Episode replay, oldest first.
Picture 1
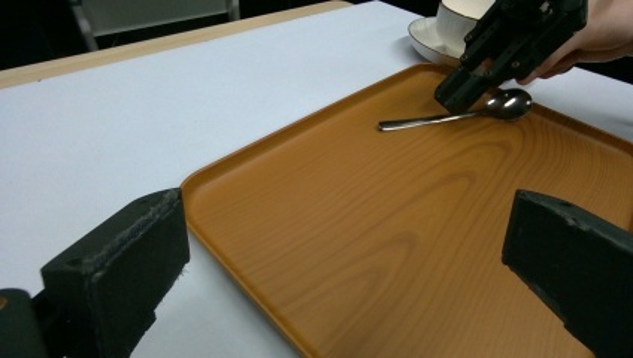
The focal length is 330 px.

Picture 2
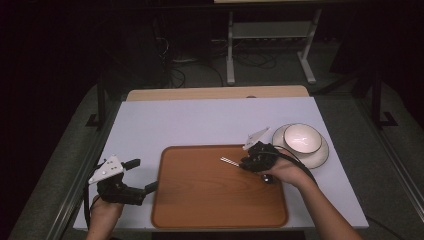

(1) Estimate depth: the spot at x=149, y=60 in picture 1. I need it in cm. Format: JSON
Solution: {"value_cm": 39.6}
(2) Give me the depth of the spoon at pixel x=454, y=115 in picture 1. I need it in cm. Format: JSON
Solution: {"value_cm": 35.0}
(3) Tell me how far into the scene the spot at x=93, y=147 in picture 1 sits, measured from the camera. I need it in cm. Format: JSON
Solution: {"value_cm": 27.8}
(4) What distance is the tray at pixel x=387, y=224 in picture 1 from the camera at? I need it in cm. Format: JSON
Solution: {"value_cm": 23.9}
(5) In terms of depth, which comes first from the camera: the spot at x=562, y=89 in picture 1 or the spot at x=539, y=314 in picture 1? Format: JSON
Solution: {"value": "spot at x=539, y=314 in picture 1"}
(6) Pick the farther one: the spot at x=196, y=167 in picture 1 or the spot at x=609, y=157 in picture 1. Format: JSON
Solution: {"value": "spot at x=609, y=157 in picture 1"}
